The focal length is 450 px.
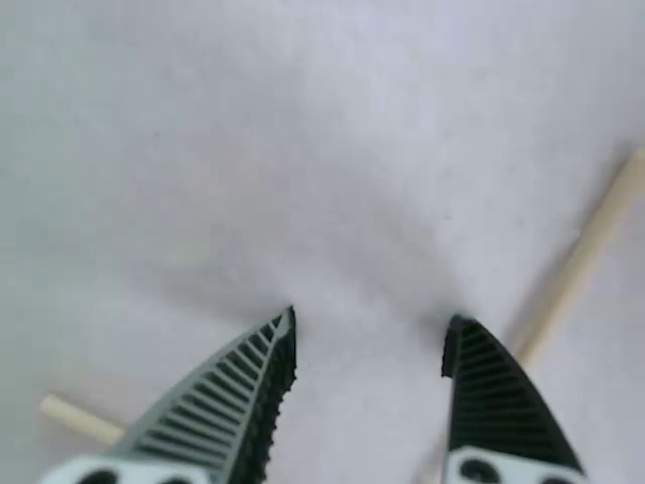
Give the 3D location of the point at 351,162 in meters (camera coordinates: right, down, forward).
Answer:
(0.008, -0.021, 0.120)

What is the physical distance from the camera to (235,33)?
0.109m

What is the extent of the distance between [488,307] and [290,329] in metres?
0.061

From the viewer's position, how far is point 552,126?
11.7 cm

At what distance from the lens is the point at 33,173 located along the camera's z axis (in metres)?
0.121

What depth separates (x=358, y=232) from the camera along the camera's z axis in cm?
12.8

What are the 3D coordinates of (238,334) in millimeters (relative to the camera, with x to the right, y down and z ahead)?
(-26, 28, 139)

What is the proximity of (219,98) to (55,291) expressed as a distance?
0.076 m

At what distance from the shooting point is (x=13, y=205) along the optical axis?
124mm

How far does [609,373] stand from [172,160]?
0.145 meters

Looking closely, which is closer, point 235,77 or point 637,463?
point 235,77

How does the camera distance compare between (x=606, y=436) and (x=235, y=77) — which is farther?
(x=606, y=436)

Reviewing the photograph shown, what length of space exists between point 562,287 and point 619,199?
29 millimetres

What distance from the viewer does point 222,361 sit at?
10.2 cm

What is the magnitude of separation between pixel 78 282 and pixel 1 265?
0.021m

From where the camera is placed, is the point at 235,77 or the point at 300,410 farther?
the point at 300,410

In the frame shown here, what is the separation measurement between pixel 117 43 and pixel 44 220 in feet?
0.172

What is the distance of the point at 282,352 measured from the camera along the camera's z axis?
114 mm

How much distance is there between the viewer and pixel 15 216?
0.412 ft

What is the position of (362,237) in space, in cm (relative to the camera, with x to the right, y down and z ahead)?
(1.1, -0.1, 12.8)

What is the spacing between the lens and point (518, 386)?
96mm
